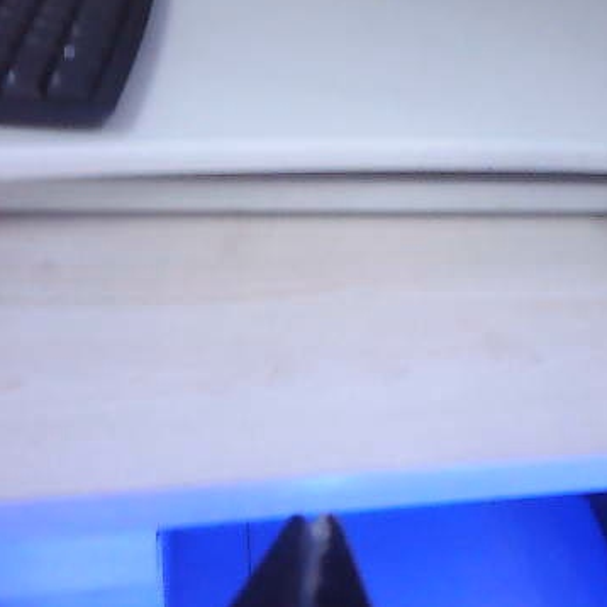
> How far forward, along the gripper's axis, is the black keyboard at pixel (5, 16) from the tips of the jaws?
~33.0cm
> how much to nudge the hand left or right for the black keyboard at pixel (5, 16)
18.8cm left
